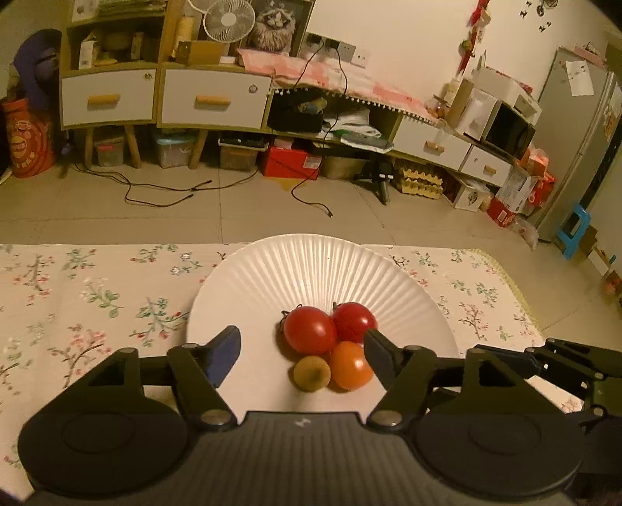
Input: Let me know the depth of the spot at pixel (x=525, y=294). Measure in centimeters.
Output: 107.7 centimeters
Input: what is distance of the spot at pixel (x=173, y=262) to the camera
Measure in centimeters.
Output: 24.8 centimeters
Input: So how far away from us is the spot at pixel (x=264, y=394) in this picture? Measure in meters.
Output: 0.174 meters
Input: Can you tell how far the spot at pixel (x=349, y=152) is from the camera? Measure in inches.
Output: 44.6 inches
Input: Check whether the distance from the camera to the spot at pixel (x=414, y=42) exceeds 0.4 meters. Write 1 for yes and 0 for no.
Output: 1
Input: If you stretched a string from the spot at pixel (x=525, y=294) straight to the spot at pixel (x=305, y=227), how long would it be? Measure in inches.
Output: 43.2 inches
